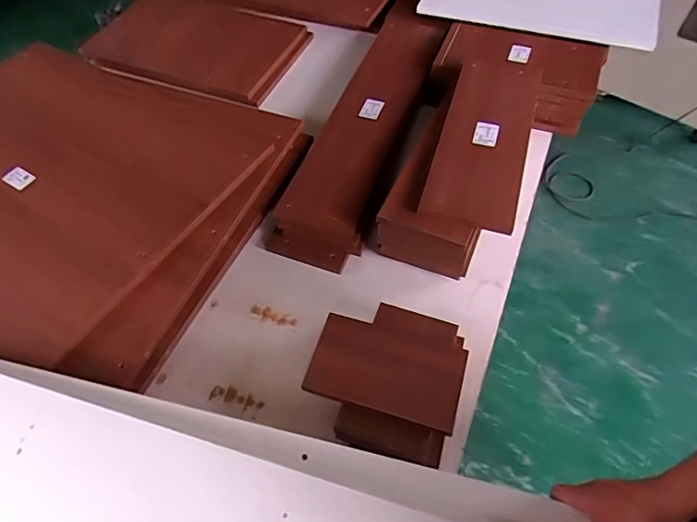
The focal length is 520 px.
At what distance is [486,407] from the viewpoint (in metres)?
1.55

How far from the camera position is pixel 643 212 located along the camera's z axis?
213.5 centimetres

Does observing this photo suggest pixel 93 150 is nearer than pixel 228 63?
Yes

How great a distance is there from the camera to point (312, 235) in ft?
3.25

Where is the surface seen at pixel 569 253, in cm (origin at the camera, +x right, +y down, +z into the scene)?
(81.2, -2.8, 195.5)

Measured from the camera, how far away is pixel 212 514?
608 mm

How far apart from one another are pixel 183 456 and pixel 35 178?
72.4 cm

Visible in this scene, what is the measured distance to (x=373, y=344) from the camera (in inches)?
32.22

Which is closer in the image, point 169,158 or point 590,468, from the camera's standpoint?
point 169,158

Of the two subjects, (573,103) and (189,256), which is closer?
(189,256)

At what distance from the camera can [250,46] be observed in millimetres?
1589

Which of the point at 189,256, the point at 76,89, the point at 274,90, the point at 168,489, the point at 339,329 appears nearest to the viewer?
the point at 168,489

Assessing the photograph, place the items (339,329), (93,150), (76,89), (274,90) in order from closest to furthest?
1. (339,329)
2. (93,150)
3. (76,89)
4. (274,90)

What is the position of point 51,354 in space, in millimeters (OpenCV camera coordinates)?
(-482, 152, 817)

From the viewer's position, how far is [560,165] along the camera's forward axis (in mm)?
2217

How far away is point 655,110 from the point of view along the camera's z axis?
242.7 centimetres

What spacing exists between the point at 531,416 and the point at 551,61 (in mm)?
1000

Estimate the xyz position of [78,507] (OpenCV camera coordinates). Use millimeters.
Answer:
(-329, 302, 620)

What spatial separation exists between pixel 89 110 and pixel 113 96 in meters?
0.07

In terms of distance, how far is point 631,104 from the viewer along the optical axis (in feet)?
8.18

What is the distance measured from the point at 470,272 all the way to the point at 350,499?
1.671 ft

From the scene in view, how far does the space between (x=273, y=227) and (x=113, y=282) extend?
0.31 metres

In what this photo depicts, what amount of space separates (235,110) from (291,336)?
536 mm
